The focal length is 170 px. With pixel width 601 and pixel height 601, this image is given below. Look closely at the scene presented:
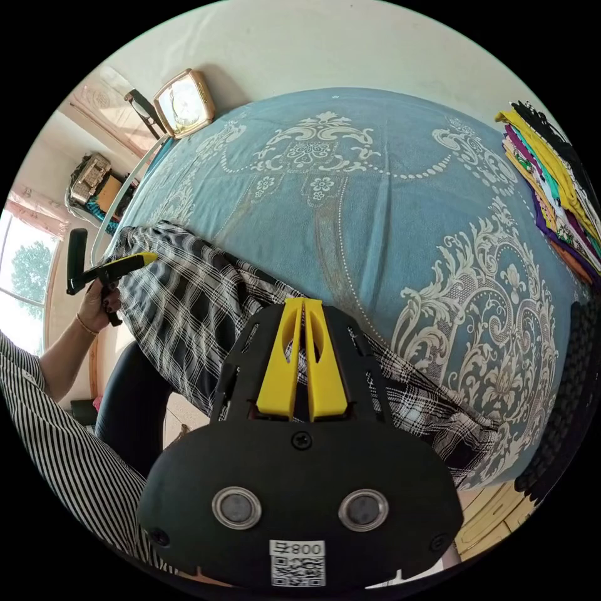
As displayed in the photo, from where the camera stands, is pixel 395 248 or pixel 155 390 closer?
pixel 395 248

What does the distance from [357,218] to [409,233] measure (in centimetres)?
9.1

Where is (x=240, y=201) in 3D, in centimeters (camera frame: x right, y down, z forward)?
(-13.5, -24.8, 35.5)

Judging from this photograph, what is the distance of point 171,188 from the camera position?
1.655 feet

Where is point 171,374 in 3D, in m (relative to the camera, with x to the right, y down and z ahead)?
(-0.275, 0.147, 0.307)

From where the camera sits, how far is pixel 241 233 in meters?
0.331

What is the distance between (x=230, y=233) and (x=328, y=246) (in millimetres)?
215

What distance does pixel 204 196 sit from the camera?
41.0 centimetres

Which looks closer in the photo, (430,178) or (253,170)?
(430,178)

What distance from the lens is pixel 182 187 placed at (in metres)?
0.473

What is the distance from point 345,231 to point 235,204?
27.2cm

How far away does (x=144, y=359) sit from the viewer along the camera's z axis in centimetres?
35.8

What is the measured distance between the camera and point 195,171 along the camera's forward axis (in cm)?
46.9

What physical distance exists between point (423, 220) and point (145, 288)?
0.672 m

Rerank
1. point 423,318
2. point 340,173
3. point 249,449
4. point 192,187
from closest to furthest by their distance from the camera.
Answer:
point 249,449 < point 423,318 < point 340,173 < point 192,187

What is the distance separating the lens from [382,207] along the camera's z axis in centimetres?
25.6

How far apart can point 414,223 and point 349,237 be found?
11.8cm

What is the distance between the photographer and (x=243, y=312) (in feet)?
0.892

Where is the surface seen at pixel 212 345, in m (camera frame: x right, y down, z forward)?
(-0.149, 0.067, 0.279)

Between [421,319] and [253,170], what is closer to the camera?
[421,319]

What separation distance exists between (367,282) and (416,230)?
0.129 metres

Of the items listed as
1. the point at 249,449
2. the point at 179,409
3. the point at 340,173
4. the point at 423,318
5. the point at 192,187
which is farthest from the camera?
the point at 179,409

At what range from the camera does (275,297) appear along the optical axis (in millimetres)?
270
